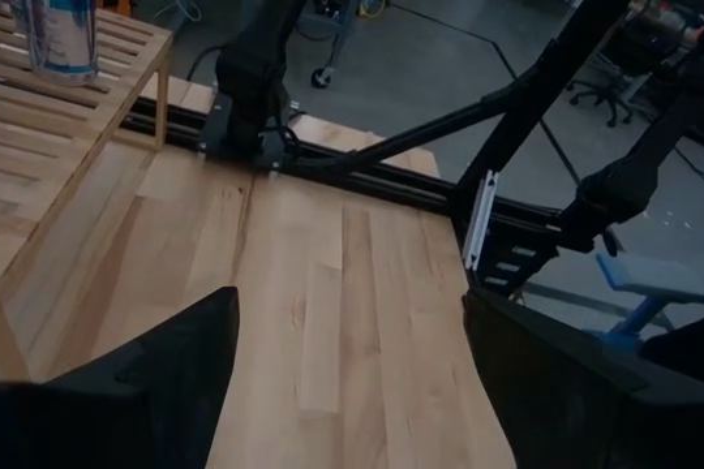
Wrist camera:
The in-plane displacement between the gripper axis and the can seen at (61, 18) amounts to 8.8 inches to the left and 4.2 inches up.
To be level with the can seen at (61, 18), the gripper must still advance 11.1 inches.
